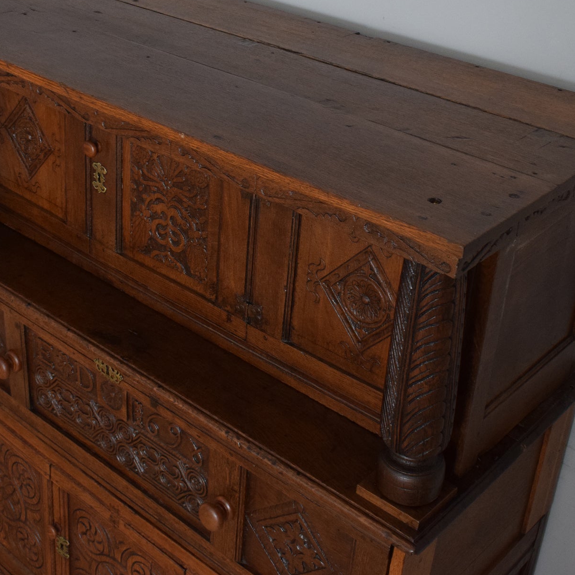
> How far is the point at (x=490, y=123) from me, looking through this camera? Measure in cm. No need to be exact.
Roughly 228 cm.
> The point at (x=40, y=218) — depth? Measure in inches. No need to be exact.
Roughly 114 in.
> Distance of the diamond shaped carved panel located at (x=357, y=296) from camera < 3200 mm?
Yep.
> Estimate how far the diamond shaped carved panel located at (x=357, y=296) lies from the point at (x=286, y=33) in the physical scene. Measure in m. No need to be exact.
Roughly 0.62 m.
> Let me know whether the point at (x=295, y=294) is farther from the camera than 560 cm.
Nope.
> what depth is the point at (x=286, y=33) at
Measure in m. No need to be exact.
Roughly 2.64 m.
